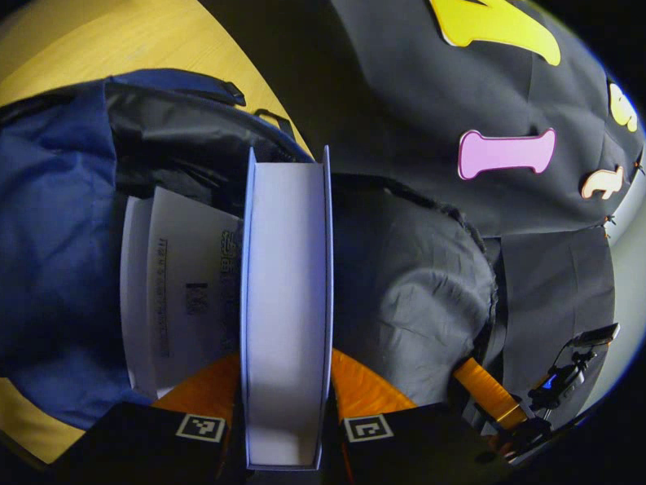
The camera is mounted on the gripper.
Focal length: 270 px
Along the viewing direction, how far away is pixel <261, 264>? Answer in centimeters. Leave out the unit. 11.3
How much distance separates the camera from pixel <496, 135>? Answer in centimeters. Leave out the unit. 41.6
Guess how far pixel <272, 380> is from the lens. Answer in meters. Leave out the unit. 0.095
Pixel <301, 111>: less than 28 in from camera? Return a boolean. True
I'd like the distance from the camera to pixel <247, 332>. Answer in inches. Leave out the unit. 4.0
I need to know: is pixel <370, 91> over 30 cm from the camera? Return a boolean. True
